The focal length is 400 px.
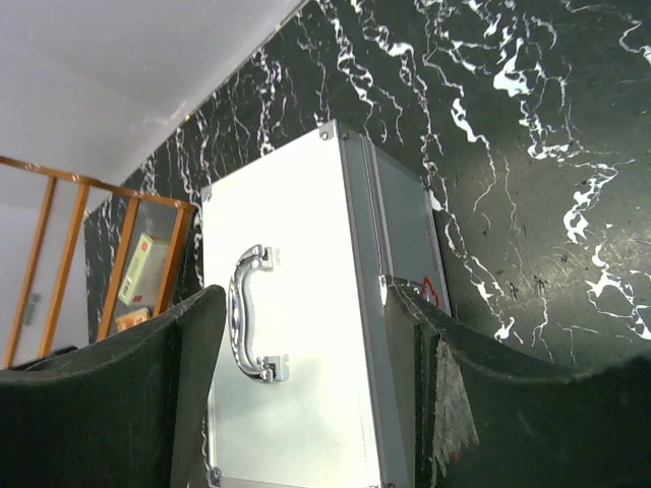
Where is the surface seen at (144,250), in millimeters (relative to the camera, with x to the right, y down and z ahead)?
(-277, 4, 609)

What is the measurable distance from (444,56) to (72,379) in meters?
0.448

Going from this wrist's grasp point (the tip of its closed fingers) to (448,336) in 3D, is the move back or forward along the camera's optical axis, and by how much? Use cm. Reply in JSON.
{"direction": "back", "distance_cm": 5.7}

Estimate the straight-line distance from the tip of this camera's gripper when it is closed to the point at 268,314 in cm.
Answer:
15.1

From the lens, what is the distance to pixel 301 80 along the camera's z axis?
54.2 cm

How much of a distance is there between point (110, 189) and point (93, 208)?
0.319 metres

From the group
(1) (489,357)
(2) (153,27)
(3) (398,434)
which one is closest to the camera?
(1) (489,357)

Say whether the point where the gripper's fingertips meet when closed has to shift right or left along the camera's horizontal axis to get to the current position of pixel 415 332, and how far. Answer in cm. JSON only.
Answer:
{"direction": "right", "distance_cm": 3.2}

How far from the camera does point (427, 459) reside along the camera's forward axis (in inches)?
3.81

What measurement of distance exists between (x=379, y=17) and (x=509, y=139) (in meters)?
0.234

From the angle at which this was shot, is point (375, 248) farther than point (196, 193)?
No

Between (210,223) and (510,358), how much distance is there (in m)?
0.307

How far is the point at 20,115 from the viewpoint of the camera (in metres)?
0.657

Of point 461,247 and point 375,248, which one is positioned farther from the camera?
point 461,247

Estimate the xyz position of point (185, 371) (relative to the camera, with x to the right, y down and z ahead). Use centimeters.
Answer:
(-3.6, 3.2, 10.3)

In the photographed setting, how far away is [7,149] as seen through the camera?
711mm

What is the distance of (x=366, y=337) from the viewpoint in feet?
0.816

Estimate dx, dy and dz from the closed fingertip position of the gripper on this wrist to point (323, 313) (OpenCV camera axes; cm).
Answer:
(0.7, 2.7, 11.5)

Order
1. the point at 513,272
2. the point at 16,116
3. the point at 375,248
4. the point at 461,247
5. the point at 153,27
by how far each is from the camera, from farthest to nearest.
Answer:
1. the point at 16,116
2. the point at 153,27
3. the point at 461,247
4. the point at 513,272
5. the point at 375,248

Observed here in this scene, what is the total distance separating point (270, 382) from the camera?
10.94 inches

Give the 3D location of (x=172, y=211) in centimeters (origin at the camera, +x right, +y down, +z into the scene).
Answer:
(-25.8, -6.0, 66.9)

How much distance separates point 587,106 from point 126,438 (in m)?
0.391

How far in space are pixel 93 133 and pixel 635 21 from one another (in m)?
0.790

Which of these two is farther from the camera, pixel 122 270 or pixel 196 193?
pixel 122 270

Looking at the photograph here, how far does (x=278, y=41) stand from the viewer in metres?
0.585

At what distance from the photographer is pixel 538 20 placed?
36.2 centimetres

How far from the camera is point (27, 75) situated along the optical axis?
0.599 m
